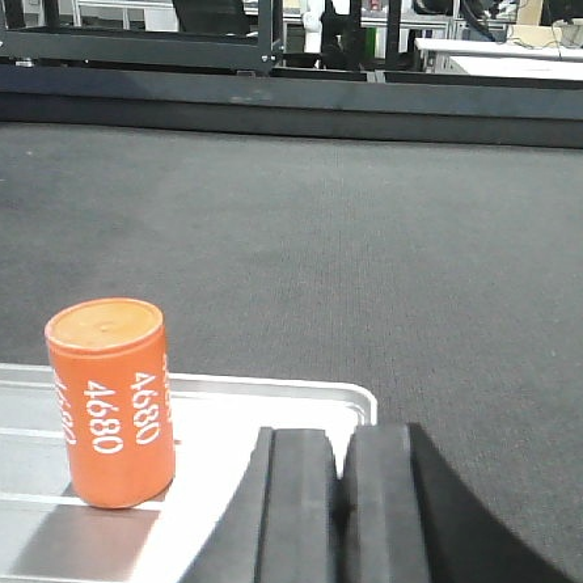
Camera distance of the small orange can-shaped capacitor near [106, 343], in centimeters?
26.1cm
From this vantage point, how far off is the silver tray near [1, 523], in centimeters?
27.8cm
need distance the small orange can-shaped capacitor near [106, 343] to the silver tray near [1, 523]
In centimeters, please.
9.3cm
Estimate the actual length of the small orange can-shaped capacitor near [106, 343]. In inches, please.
3.6in
